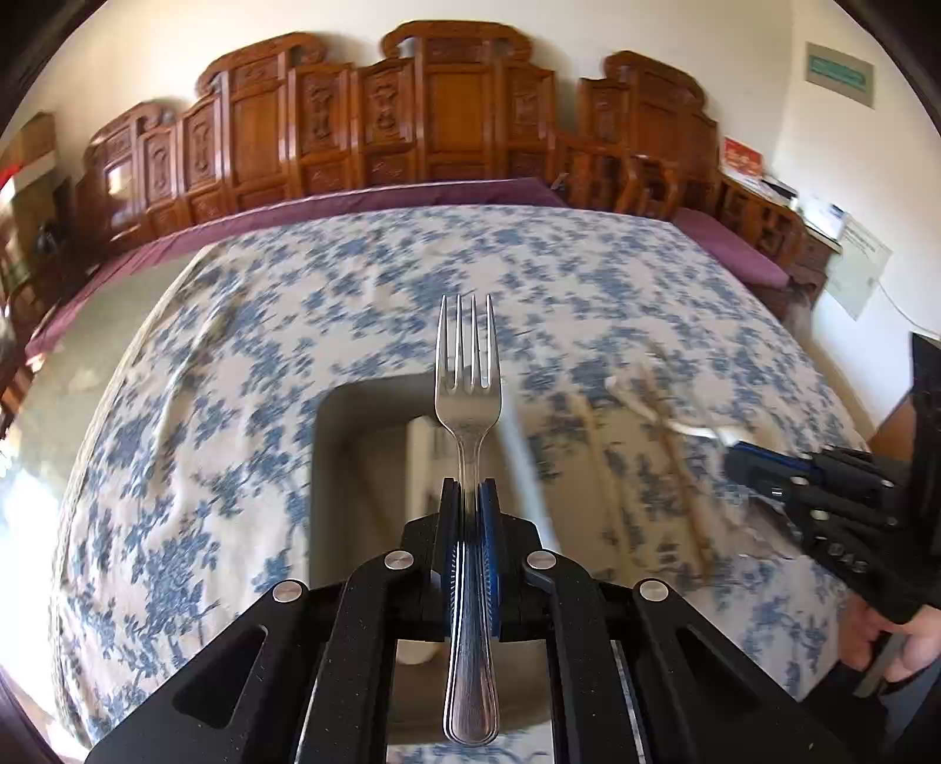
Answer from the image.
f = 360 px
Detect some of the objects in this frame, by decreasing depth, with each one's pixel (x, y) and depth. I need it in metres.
purple seat cushion: [531, 191], 1.008 m
purple seat cushion: [750, 267], 0.814 m
blue floral tablecloth: [187, 498], 0.213 m

